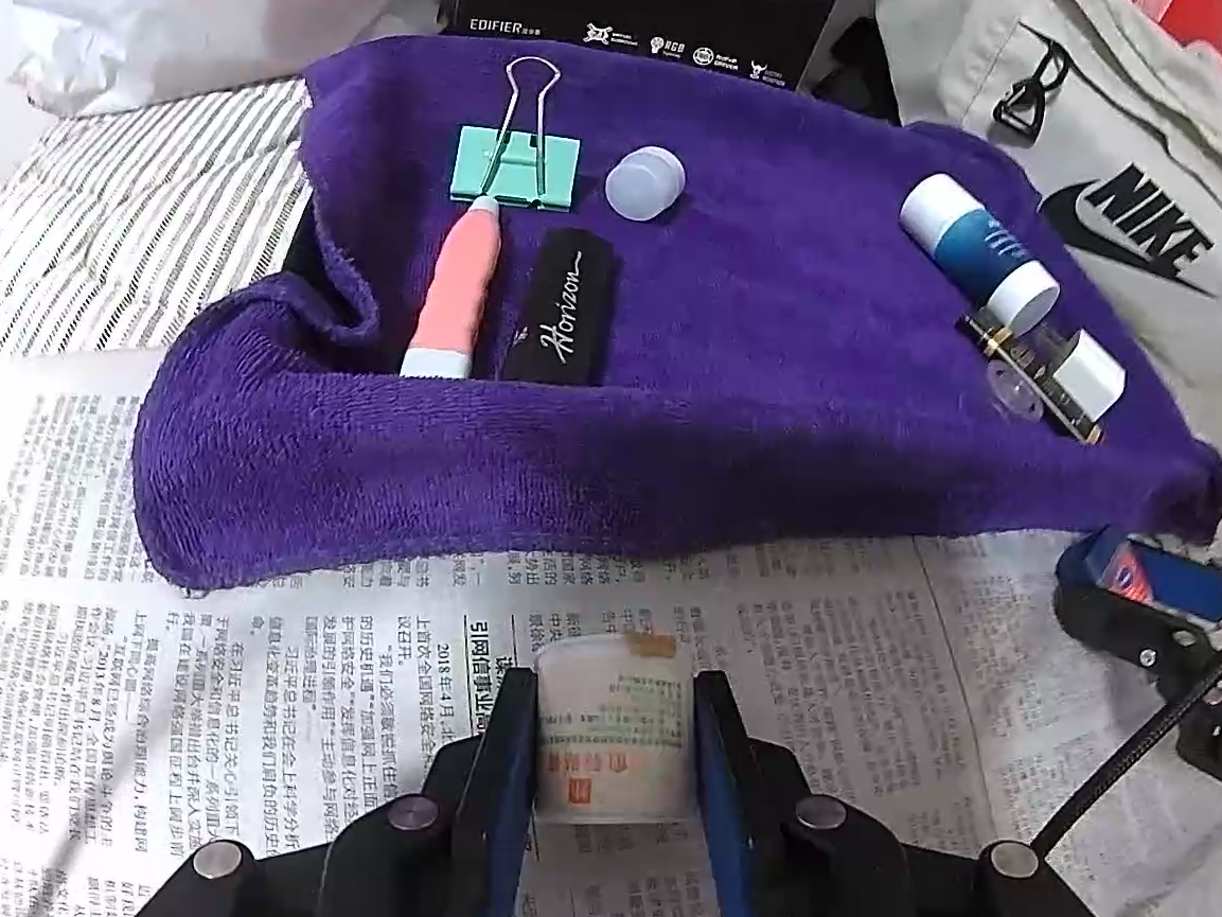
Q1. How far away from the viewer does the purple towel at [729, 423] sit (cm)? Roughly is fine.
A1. In this image, the depth of the purple towel at [729, 423] is roughly 13 cm.

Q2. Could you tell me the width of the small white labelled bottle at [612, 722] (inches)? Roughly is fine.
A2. A gripper closing on the small white labelled bottle at [612, 722] needs an opening of about 1 in.

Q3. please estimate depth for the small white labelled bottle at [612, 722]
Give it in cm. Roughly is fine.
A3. From where the picture was taken, the small white labelled bottle at [612, 722] is about 10 cm away.

